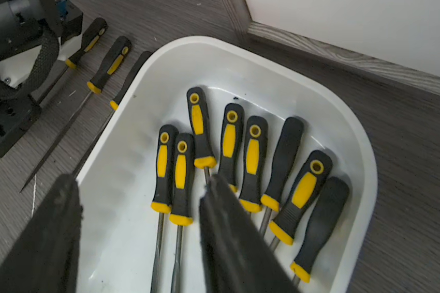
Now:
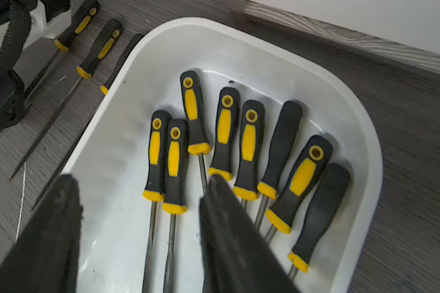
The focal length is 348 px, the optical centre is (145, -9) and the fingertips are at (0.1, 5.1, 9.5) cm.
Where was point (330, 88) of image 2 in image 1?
[330, 105]
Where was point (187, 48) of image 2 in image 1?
[194, 65]
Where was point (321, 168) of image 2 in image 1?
[322, 182]
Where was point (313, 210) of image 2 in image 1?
[314, 221]
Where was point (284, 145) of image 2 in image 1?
[286, 160]
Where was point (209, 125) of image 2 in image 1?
[214, 140]
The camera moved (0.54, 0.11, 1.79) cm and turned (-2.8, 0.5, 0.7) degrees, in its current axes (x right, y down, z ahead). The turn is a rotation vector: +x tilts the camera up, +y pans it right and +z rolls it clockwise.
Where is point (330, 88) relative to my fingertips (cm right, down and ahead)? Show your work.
In image 1: (330, 105)
Lens distortion: small
Corrected for the turn = (330, 105) rotated by (2.8, -0.5, -0.7) degrees = (325, 84)
Parallax in x = 325 - 330 = -5 px, too small to triangulate
Depth by eye: about 19.7 cm
Right of the camera: about 10.5 cm
Down from the camera: about 5.1 cm
Offset = (right, down, depth) - fingertips = (10.5, 5.1, 19.7) - (0.1, 5.1, 9.5) = (10.4, 0.0, 10.2) cm
Between the fingers? no
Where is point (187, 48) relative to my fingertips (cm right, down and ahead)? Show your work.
In image 1: (194, 65)
Lens distortion: small
Corrected for the turn = (194, 65) rotated by (2.8, -0.5, -0.7) degrees = (191, 47)
Parallax in x = 191 - 187 = 4 px, too small to triangulate
Depth by eye: about 27.1 cm
Right of the camera: about 3.3 cm
Down from the camera: about 4.1 cm
Offset = (right, down, depth) - fingertips = (3.3, 4.1, 27.1) - (0.1, 5.1, 9.5) = (3.2, -1.0, 17.6) cm
Between the fingers? no
